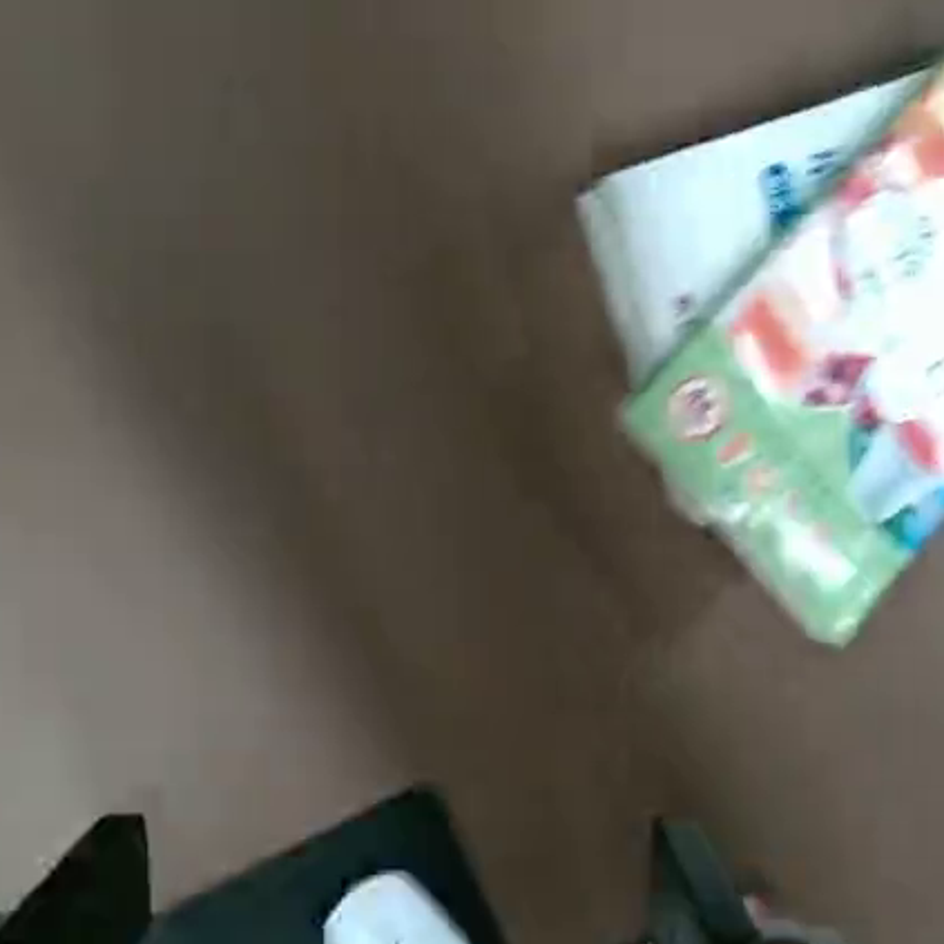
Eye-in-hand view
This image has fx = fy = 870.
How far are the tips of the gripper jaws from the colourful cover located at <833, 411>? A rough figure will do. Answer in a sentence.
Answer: The colourful cover located at <833, 411> sits 14 inches from the gripper's fingertips.
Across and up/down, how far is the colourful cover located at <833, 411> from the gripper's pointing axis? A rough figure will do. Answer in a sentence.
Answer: The alignment correction needed for the colourful cover located at <833, 411> in gripper coordinates is 8 inches to the right and 3 inches up.
